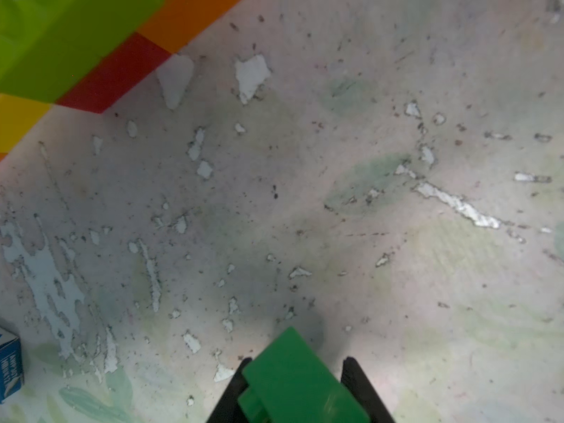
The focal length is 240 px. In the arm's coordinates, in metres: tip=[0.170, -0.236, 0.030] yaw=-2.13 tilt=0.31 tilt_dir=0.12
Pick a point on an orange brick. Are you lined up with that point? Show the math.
Orange brick: at (183, 18)
Spot straight below the gripper: (306, 331)
Gap right in the picture ~ -0.043 m
Gap up in the picture ~ 0.119 m
Picture right, in the arm's axes = (cos(yaw), sin(yaw)) = (cos(-2.13), sin(-2.13)) = (-0.531, -0.848)
Picture up, in the arm's axes = (-sin(yaw), cos(yaw)) = (0.848, -0.531)
Move = gap right * picture right + gap up * picture up = -0.043 * (-0.531, -0.848) + 0.119 * (0.848, -0.531) = (0.124, -0.027) m
New position = tip + move = (0.170, -0.236) + (0.124, -0.027) = (0.294, -0.263) m
Length of the move = sqrt(0.124**2 + (-0.027)**2) = 0.127 m
Lined up (within 0.02 m)? 0.127 >= 0.02, so no
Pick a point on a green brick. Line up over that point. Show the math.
Green brick: at (37, 43)
Spot straight below the gripper: (306, 331)
Gap right in the picture ~ -0.072 m
Gap up in the picture ~ 0.104 m
Picture right, in the arm's axes = (cos(yaw), sin(yaw)) = (cos(-2.13), sin(-2.13)) = (-0.531, -0.848)
Picture up, in the arm's axes = (-sin(yaw), cos(yaw)) = (0.848, -0.531)
Move = gap right * picture right + gap up * picture up = -0.072 * (-0.531, -0.848) + 0.104 * (0.848, -0.531) = (0.126, 0.006) m
New position = tip + move = (0.170, -0.236) + (0.126, 0.006) = (0.296, -0.230) m
Length of the move = sqrt(0.126**2 + 0.006**2) = 0.126 m
Lined up before moving (within 0.02 m)? 0.126 >= 0.02, so no
